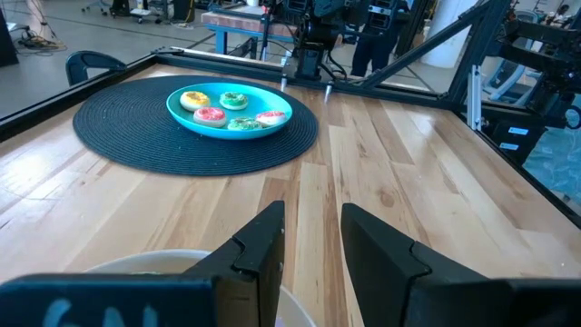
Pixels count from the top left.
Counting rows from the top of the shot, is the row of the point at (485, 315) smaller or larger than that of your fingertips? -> larger
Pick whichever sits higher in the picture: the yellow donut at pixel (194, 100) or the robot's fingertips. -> the yellow donut at pixel (194, 100)
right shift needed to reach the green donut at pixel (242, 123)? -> nope
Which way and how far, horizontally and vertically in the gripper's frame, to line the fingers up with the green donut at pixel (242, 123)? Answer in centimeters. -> left 8.6 cm, down 3.5 cm
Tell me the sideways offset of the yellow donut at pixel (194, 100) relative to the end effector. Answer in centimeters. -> left 17.8 cm
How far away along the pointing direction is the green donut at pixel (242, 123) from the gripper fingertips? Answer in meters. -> 0.339 m
